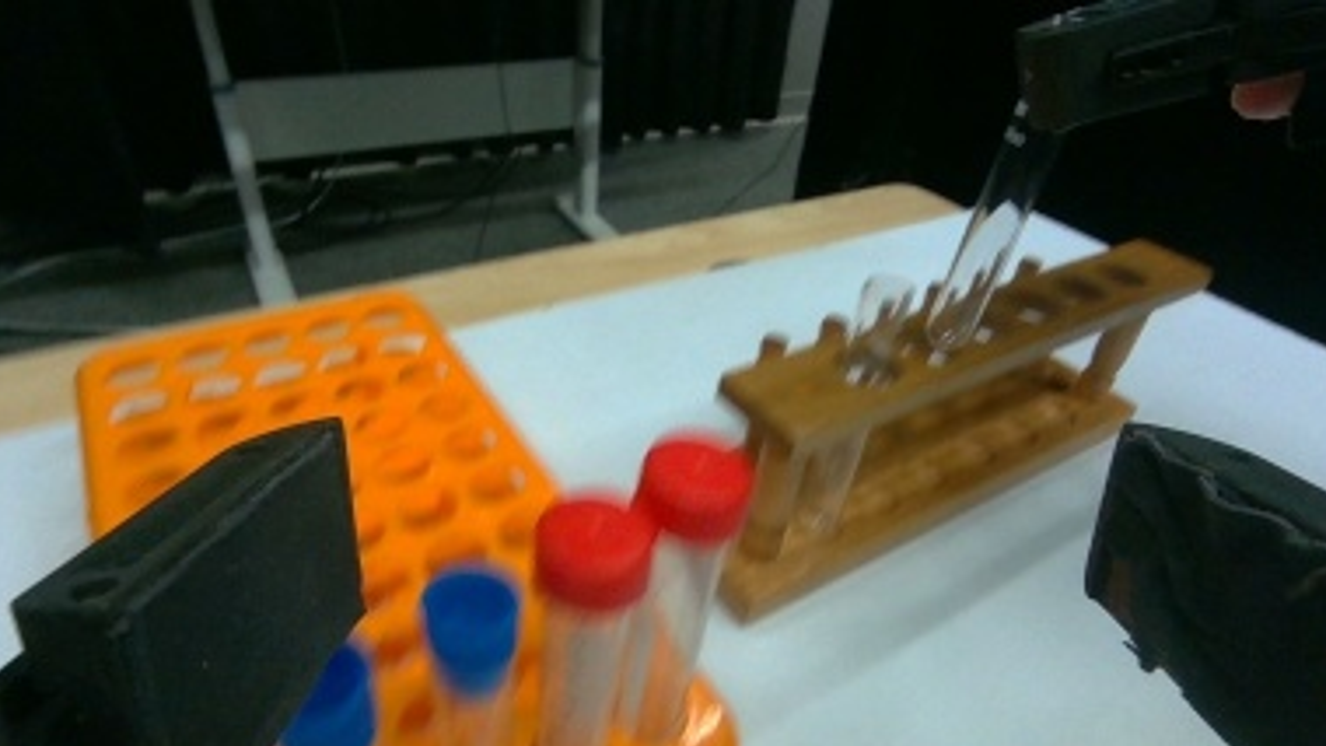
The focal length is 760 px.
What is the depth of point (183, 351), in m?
0.28
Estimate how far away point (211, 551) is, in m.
0.06
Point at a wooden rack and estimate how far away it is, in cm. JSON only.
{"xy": [883, 450], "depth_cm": 32.3}
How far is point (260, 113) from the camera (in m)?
1.45
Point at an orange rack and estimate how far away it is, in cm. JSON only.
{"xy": [355, 358], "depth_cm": 29.4}
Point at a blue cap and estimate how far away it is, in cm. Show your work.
Location: (474, 604)
Edge pixels: (472, 569), (472, 695)
Span in pixels = 695 − 569 = 126 px
Real span ≈ 2.0 cm
Depth = focal length × real span / span in pixels = 760 × 2.0 / 126 = 12.1 cm
